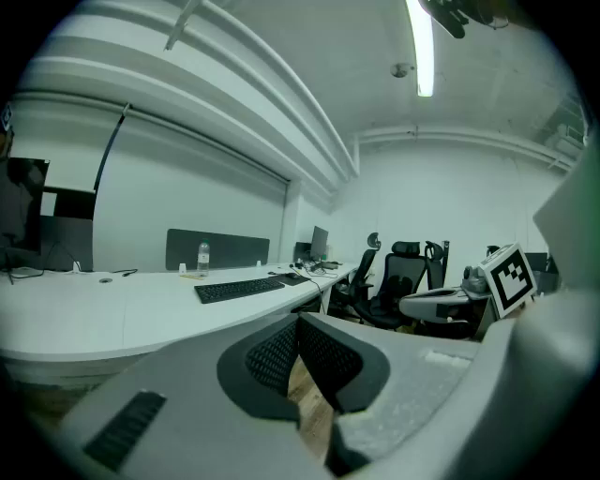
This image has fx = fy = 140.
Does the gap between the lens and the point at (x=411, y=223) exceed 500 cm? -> No
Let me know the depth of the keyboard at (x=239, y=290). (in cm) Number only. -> 59.8
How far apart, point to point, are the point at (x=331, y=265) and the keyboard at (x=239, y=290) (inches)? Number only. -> 48.3
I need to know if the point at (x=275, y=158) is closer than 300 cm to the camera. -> Yes
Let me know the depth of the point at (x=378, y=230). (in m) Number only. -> 2.085
